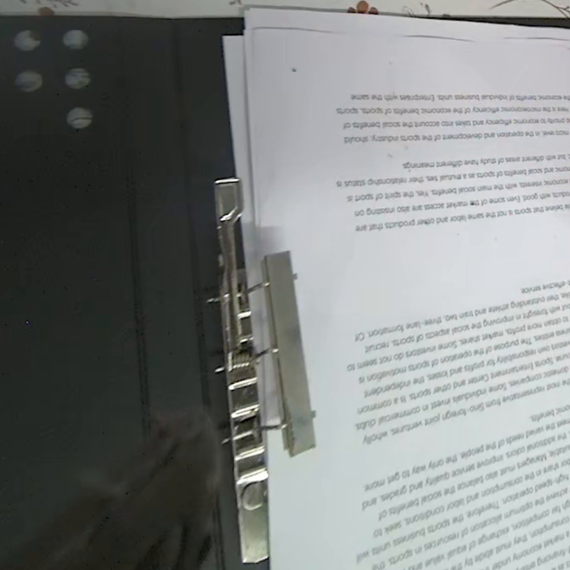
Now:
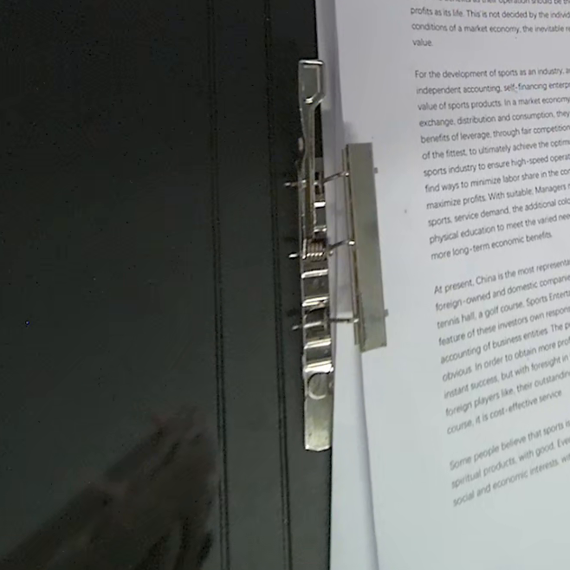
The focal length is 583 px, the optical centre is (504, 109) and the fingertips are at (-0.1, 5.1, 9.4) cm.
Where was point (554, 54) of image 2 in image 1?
[463, 143]
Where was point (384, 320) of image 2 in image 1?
[311, 421]
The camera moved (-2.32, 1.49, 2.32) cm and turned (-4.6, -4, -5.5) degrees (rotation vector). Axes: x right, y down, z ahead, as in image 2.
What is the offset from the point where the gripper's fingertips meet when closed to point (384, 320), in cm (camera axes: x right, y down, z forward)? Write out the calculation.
In image 1: (311, 421)
Lens distortion: small
With the camera's turn undone = (311, 421) rotated by (4.6, 4, 5.5) degrees = (336, 341)
Disparity in x = 336 - 384 = -48 px
Pixels from centre = 336 - 504 = -168 px
Depth = (focal length * move right - pixels from centre * move ahead) / disparity = (583 * (-2.32) - (-168) * 2.32) / (-48) = (-1352.56 - (-389.76)) / (-48) = -962.8 / (-48) = 20.1 cm
Right of the camera ~ -4.1 cm
Down from the camera ~ 6.8 cm
Offset = (right, down, depth) - fingertips = (-4.1, 6.8, 20.1) - (-0.1, 5.1, 9.4) = (-4.0, 1.7, 10.7) cm
Would closing now pinch that exact spot? no
